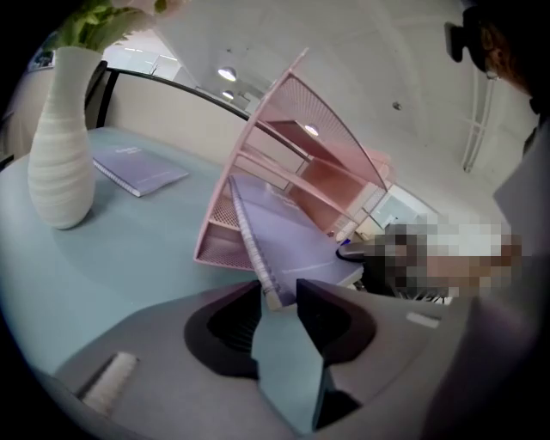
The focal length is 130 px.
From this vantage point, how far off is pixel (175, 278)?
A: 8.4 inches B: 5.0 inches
B: 5.0 inches
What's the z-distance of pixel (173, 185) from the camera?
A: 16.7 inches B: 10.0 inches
B: 10.0 inches
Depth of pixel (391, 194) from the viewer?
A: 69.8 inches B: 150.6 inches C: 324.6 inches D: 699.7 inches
B: 150.6 inches
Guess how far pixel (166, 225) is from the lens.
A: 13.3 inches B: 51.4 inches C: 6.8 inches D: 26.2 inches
C: 6.8 inches
